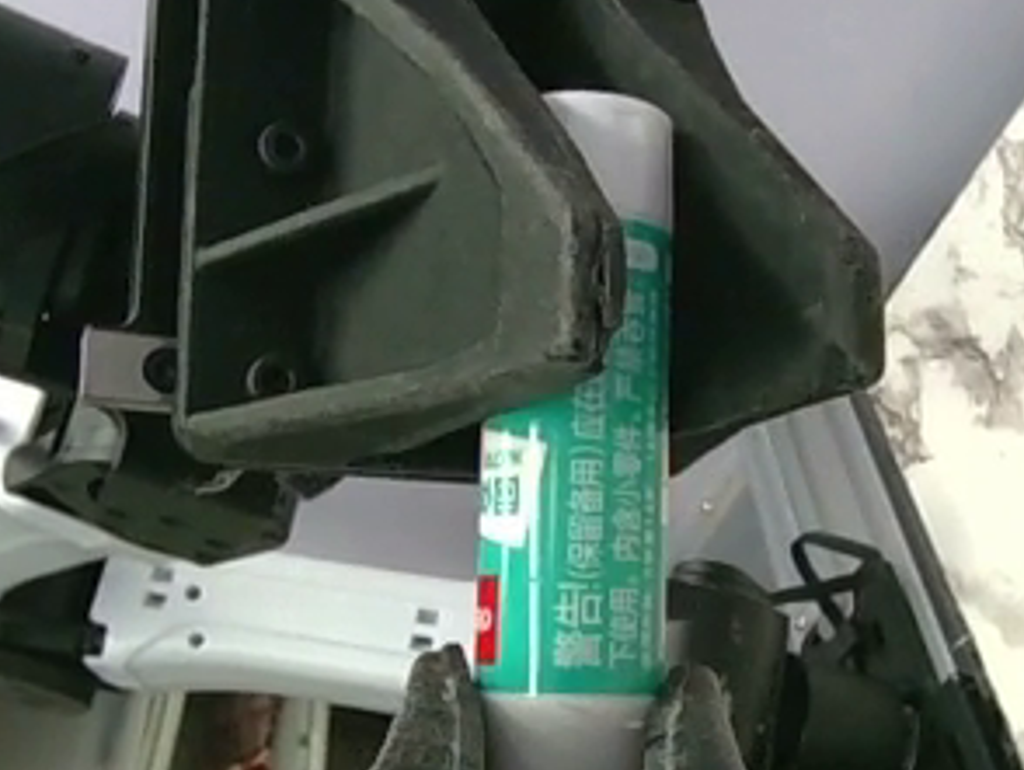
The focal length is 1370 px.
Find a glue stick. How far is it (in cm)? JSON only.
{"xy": [576, 461], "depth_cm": 12.8}
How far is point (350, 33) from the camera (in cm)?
16.5
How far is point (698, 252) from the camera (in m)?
0.138
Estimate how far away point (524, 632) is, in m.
0.128
